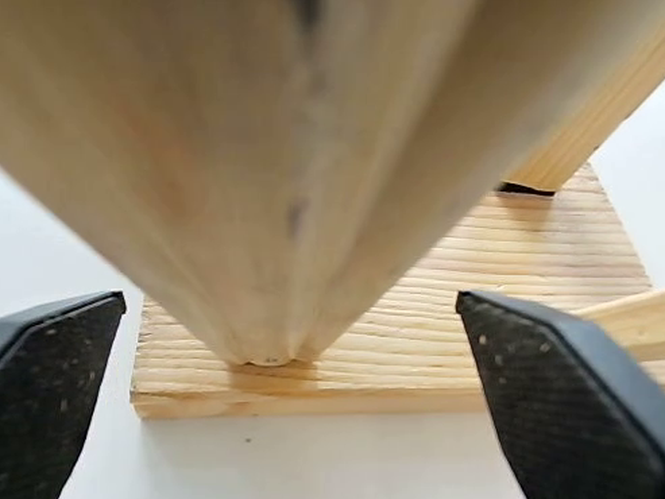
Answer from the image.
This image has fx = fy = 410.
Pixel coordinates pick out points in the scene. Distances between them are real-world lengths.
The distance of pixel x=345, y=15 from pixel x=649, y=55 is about 19.3 cm.
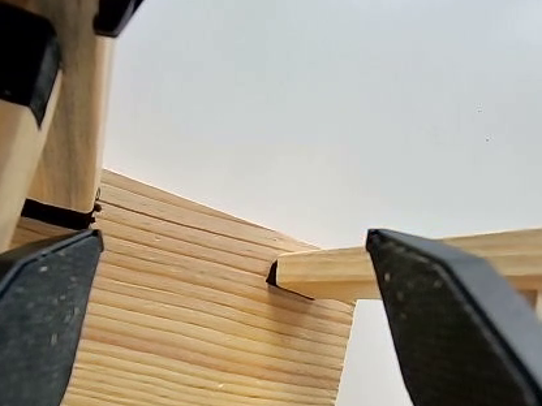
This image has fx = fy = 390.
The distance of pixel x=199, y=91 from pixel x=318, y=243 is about 11.4 cm.
